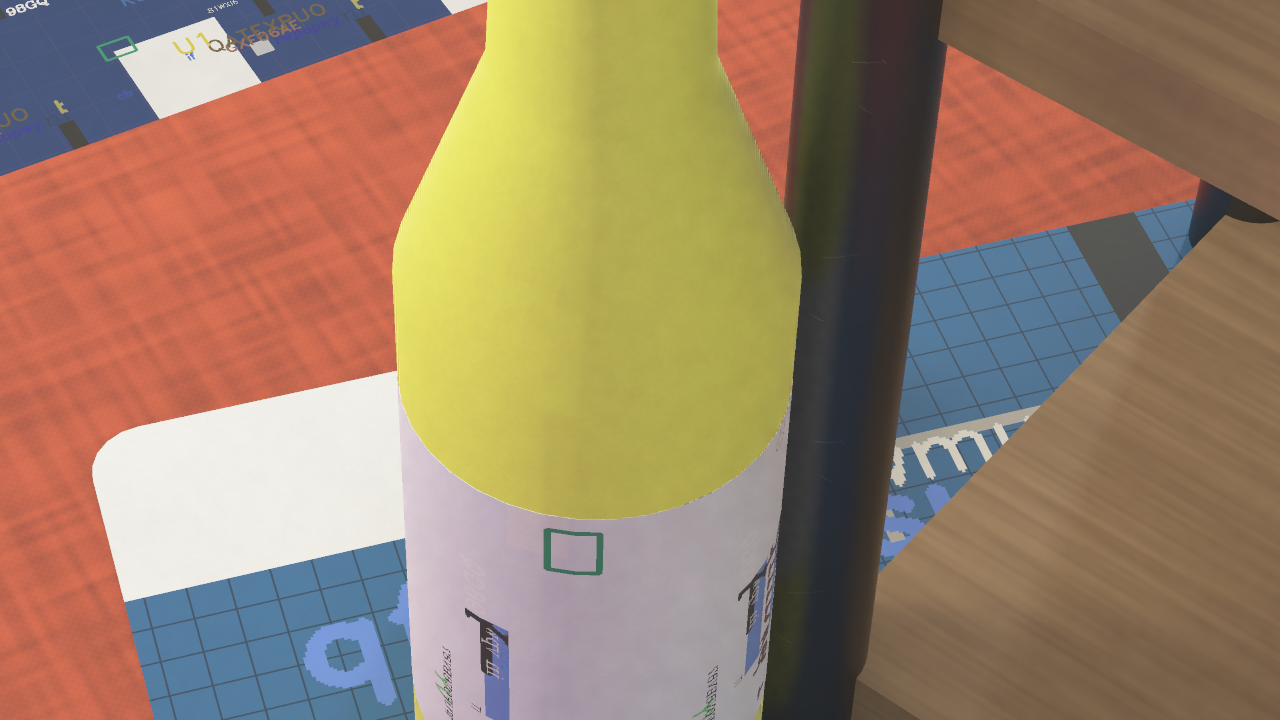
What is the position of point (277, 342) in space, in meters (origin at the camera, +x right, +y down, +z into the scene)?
(-0.074, -0.004, 0.625)

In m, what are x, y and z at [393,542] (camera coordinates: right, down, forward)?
(-0.047, 0.035, 0.591)

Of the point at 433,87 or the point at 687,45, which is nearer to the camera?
the point at 687,45

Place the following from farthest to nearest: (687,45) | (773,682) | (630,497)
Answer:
1. (773,682)
2. (630,497)
3. (687,45)

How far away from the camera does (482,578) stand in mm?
466

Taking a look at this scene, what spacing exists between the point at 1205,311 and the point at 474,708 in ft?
0.646

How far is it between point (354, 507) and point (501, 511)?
5.89 inches

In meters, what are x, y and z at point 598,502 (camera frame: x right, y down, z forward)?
(-0.006, 0.021, 0.445)

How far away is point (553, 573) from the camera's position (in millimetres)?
458

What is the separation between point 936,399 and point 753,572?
0.487 feet

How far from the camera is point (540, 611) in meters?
0.465

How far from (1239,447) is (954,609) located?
0.070 metres

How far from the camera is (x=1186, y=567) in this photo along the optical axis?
0.571 meters

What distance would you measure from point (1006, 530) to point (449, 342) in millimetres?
174

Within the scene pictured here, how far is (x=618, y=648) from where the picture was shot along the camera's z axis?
0.471 m

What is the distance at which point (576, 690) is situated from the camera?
47.9 centimetres

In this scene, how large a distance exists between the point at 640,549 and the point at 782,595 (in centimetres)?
8.2

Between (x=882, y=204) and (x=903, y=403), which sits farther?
(x=903, y=403)

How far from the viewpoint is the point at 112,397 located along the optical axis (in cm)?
61.4

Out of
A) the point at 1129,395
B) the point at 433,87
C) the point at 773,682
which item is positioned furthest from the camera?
the point at 433,87

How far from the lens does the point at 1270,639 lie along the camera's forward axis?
1.839 feet

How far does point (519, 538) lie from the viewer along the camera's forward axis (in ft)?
1.489

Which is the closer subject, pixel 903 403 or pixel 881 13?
pixel 881 13
